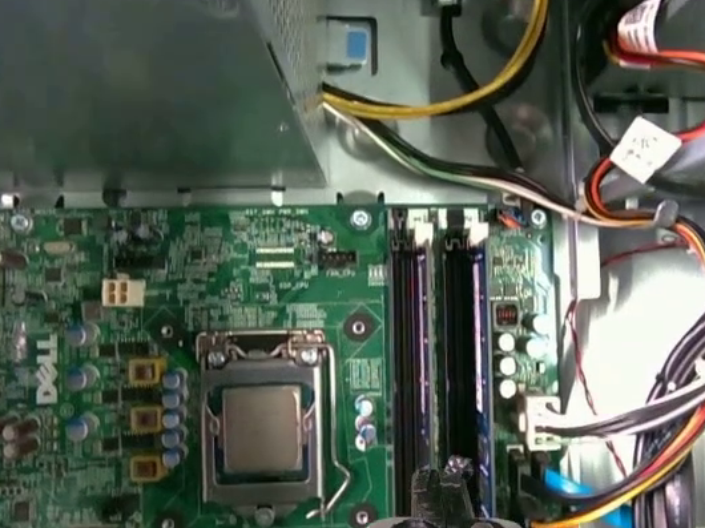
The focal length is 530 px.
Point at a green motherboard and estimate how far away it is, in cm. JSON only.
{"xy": [63, 492], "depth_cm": 20.2}
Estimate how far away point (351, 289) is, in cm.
21.2
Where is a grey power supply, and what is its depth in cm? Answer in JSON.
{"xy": [144, 67], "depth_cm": 10.7}
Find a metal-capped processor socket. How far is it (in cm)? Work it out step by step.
Location: (264, 430)
Edge pixels: (262, 386), (262, 476)
Size in pixels = 476 - 386 = 90 px
Physical size: about 3.5 cm
Depth = focal length * physical size / size in pixels = 530 * 3.5 / 90 = 20.6 cm
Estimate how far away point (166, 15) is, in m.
0.09
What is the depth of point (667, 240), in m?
0.24
